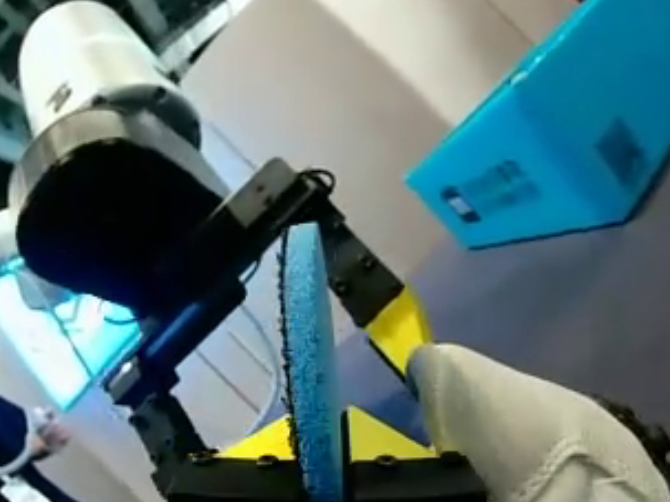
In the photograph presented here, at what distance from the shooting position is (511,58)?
182.8cm

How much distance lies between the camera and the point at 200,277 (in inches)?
7.20

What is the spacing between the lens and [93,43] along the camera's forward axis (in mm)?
249

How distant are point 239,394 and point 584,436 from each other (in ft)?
6.61

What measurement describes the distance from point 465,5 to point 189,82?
128.8cm

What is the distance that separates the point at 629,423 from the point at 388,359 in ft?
0.26

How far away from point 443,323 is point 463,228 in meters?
0.17

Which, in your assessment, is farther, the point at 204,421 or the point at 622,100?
the point at 204,421

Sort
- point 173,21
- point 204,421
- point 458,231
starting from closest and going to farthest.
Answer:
point 458,231 < point 204,421 < point 173,21

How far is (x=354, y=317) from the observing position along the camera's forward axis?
15.5 centimetres

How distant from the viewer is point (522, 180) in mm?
400

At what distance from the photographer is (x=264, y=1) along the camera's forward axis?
1.66 m

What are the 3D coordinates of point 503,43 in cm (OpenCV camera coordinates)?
(75.6, -92.5, 184.1)

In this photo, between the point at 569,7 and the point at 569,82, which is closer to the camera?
the point at 569,82

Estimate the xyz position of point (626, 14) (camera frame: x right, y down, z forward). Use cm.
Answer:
(26.8, -21.4, 32.4)

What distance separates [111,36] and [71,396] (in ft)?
6.12

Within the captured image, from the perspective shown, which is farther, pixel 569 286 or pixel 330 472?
pixel 569 286

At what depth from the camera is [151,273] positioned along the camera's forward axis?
0.18 m

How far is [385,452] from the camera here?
9.1cm

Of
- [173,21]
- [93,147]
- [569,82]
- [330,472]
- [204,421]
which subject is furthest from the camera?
[173,21]

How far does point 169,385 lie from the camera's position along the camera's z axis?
0.20 meters

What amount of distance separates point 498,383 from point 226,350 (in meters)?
1.89

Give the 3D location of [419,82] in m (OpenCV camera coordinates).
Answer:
(0.315, -0.624, 1.637)
